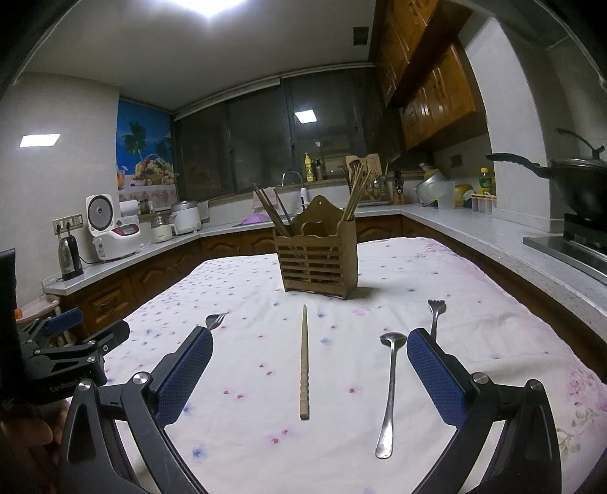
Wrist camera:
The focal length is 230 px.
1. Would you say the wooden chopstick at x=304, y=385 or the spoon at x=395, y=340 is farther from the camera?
The spoon.
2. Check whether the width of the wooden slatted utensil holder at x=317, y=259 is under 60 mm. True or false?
False.
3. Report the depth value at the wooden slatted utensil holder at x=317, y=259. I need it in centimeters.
42.1 cm.
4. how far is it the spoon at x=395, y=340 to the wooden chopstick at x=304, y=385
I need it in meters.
0.126 m.
